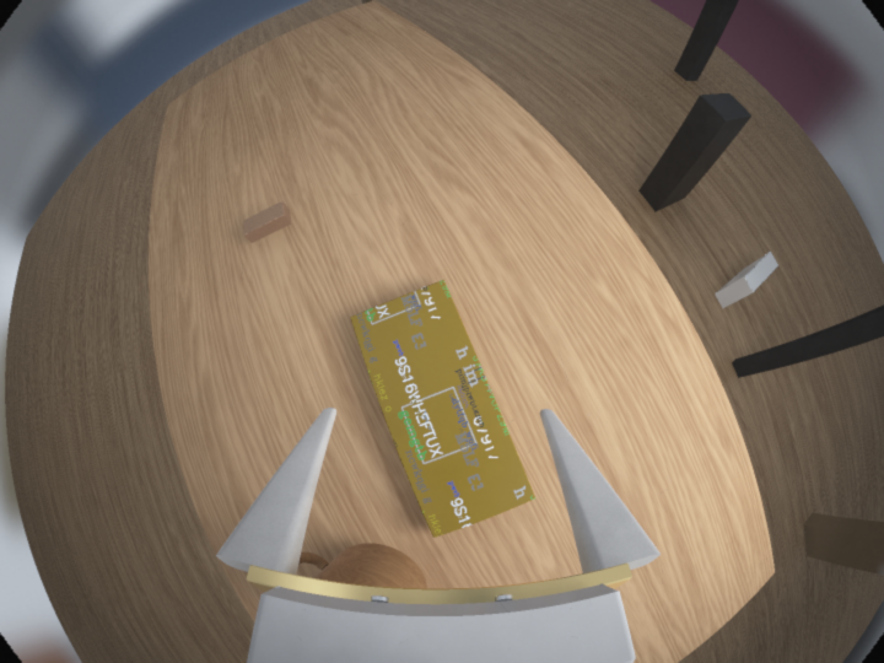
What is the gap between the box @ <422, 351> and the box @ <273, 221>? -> 14.4 centimetres
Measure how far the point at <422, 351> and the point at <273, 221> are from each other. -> 21.5 centimetres
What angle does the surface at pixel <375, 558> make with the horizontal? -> 89 deg
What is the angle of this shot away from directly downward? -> 15 deg
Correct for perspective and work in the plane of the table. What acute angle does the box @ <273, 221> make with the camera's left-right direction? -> 20 deg
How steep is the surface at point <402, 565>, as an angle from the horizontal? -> 89 deg
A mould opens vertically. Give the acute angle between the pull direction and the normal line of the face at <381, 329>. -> 0 deg
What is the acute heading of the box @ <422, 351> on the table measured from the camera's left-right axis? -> 68 deg
